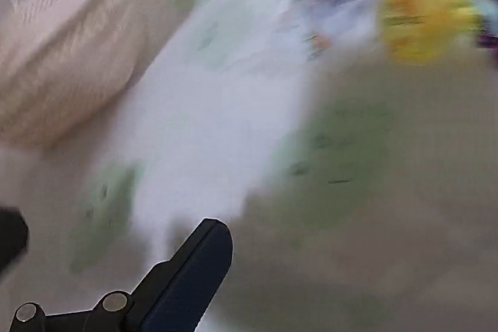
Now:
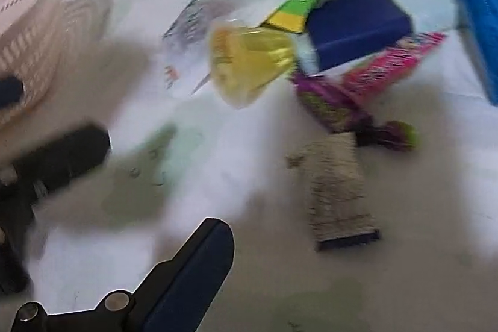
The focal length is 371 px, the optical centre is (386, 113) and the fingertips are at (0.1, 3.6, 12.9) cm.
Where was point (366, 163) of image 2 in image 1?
out of view
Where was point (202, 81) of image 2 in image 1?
[365, 46]
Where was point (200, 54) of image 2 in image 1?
[353, 16]
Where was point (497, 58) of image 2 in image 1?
out of view
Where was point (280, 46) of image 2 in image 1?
[464, 4]
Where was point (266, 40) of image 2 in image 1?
out of view
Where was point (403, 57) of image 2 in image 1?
out of view
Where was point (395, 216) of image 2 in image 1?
out of view
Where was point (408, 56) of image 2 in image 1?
out of view
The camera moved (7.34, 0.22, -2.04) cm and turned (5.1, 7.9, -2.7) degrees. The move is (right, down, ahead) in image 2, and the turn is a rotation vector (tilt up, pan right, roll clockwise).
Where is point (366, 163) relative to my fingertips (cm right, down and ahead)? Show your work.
In image 1: out of view, so can't triangulate
Estimated depth ≈ 16.3 cm
Right of the camera = (x − centre x) × depth ÷ focal length = (366 − 386) × 16.3 ÷ 371 = -0.9 cm
Down from the camera = (y − centre y) × depth ÷ focal length = (163 − 113) × 16.3 ÷ 371 = 2.2 cm
Offset = (right, down, depth) − fingertips = (-0.9, 2.2, 16.3) − (0.1, 3.6, 12.9) = (-1.0, -1.4, 3.4) cm
Between the fingers? no
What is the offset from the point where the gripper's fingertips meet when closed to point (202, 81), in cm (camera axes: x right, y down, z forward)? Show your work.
In image 1: (365, 46)
Lens distortion: too large to triangulate
Estimated depth ≈ 20.2 cm
Right of the camera ≈ -11.1 cm
Down from the camera ≈ -2.0 cm
Offset = (right, down, depth) − fingertips = (-11.1, -2.0, 20.2) − (0.1, 3.6, 12.9) = (-11.2, -5.6, 7.3) cm
Between the fingers? no
